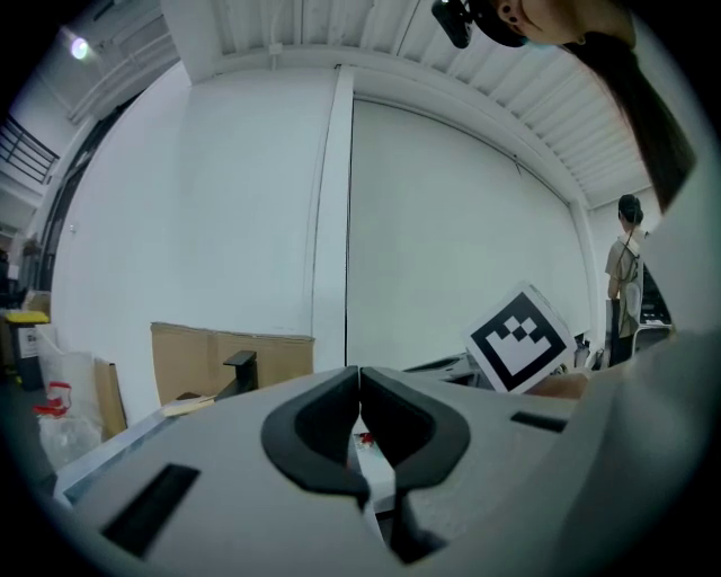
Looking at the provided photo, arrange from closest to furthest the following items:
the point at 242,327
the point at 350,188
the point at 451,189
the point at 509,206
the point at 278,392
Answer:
the point at 278,392, the point at 242,327, the point at 350,188, the point at 451,189, the point at 509,206

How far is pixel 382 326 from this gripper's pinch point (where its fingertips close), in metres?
0.674

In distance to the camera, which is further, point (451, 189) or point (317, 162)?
point (451, 189)

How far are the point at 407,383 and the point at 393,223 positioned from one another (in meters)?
0.863

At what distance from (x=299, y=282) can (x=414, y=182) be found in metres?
0.894

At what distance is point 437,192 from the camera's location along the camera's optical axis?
3.061 ft

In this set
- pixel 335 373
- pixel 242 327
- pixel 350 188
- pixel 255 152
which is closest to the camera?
pixel 335 373

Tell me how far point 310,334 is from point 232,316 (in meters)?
0.262

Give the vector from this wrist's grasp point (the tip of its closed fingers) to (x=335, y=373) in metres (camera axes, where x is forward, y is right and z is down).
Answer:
(-0.016, -0.023, -0.001)

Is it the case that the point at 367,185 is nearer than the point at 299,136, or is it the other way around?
the point at 299,136

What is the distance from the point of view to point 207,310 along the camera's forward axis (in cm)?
44.7

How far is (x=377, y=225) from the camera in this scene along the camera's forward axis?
82.4 centimetres

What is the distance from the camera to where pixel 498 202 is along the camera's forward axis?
1.059 meters

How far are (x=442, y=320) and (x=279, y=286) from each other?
77.7 cm

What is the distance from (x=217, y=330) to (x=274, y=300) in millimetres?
211

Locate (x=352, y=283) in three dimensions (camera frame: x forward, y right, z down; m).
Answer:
(0.761, -0.034, -0.011)

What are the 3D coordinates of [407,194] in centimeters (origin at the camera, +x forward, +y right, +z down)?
(88.5, 27.2, -52.3)

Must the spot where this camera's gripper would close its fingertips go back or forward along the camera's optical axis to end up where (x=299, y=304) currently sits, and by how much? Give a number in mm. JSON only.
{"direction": "forward", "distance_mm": 398}

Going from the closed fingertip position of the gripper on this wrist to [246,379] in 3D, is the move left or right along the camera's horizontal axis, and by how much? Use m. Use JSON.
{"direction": "left", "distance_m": 0.274}

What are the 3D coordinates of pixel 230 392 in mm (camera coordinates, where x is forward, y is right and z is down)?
(252, -252, 209)

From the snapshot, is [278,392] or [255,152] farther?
[255,152]

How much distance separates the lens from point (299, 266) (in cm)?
52.3

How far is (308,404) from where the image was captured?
6.2 centimetres

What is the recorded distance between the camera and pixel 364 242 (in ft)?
2.618

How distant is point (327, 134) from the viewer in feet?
1.958

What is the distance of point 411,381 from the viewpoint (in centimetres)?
8.3

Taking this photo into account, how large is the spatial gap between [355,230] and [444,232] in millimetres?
522
